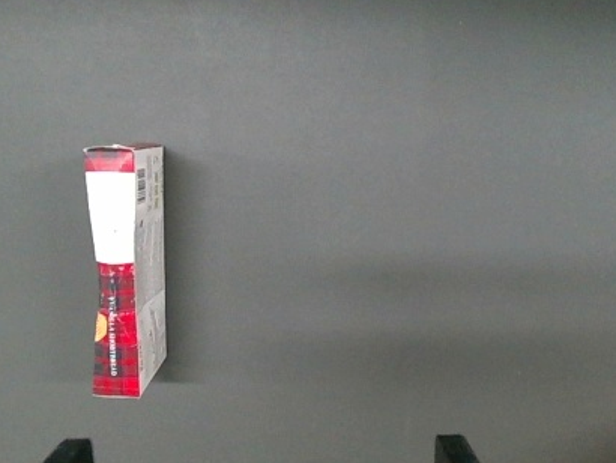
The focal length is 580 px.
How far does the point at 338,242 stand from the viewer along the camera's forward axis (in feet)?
1.80

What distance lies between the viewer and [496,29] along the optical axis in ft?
1.69

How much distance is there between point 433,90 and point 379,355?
0.25m

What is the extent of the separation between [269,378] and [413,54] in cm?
33.2

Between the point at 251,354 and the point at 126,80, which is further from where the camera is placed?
the point at 251,354

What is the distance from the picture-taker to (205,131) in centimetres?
52.9

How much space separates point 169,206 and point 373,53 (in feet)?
0.76

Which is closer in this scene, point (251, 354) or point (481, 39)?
point (481, 39)

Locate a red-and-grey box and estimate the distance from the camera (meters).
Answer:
(125,272), 0.454 meters

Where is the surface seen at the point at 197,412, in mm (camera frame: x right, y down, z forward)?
(-111, 182, 577)

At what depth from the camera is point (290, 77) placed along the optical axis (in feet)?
1.71

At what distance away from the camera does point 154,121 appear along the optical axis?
0.53 meters

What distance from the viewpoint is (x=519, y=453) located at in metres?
0.59

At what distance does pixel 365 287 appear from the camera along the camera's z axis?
55.6 centimetres

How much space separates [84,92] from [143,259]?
0.539ft

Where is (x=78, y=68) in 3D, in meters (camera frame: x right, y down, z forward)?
(-0.202, -0.144, 0.517)

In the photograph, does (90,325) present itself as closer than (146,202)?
No

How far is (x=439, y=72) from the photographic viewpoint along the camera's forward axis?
521mm
